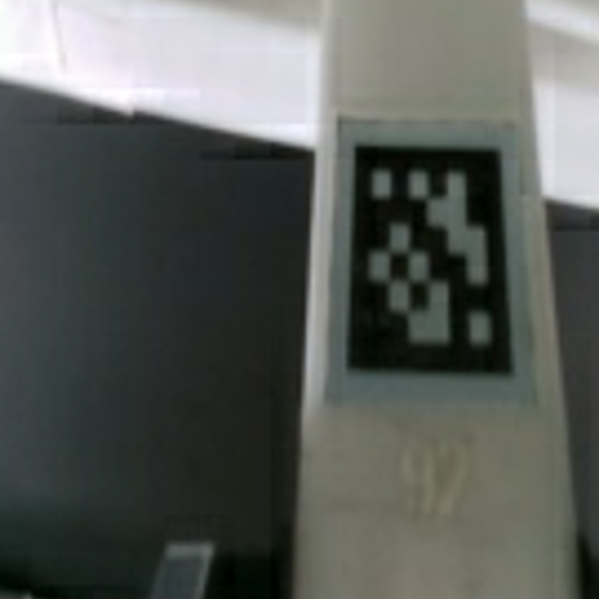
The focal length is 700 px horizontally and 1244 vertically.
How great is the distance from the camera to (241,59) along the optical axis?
0.161 m

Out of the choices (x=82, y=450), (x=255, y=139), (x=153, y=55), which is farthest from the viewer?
(x=82, y=450)

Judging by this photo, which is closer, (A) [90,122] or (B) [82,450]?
(A) [90,122]

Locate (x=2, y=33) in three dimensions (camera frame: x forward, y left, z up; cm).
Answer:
(16.9, 6.8, 3.5)

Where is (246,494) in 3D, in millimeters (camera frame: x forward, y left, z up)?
(313, 23, -47)

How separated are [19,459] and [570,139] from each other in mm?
254

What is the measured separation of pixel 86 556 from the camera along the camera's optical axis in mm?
358

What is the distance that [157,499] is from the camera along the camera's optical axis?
32.4cm

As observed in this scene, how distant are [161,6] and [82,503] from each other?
0.208 m

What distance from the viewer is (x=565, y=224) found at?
0.695 ft

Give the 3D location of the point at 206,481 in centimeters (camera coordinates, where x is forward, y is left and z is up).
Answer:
(31.2, 3.9, -4.4)

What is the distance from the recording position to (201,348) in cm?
26.9

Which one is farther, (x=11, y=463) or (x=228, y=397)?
(x=11, y=463)

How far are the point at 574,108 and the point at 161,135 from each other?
0.125 metres

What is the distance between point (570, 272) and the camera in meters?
0.221

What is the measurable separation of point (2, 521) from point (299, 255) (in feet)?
0.625

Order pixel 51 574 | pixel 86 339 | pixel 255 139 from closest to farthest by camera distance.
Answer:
pixel 255 139, pixel 86 339, pixel 51 574

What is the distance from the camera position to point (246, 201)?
0.229 m

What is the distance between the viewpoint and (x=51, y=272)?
261 mm

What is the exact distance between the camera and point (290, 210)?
0.228m

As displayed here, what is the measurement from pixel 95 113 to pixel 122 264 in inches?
1.59

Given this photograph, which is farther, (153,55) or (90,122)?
(90,122)

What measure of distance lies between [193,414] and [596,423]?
158mm
